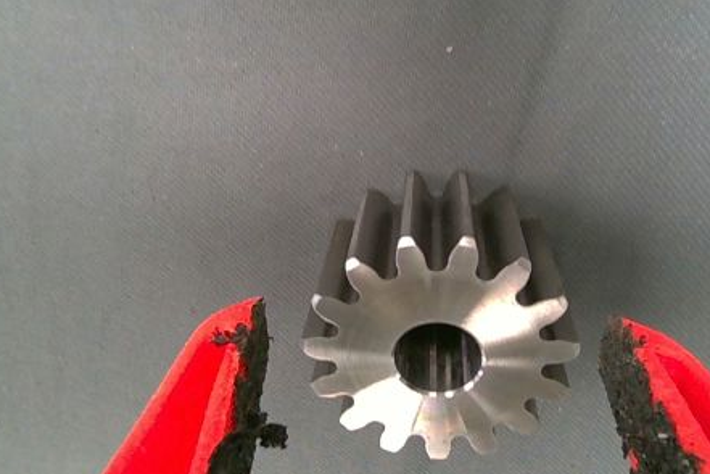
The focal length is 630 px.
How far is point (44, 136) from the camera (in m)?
0.137
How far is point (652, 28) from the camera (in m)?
0.118
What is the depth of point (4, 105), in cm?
13.5
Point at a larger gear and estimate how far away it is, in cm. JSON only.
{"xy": [437, 339], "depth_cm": 11.1}
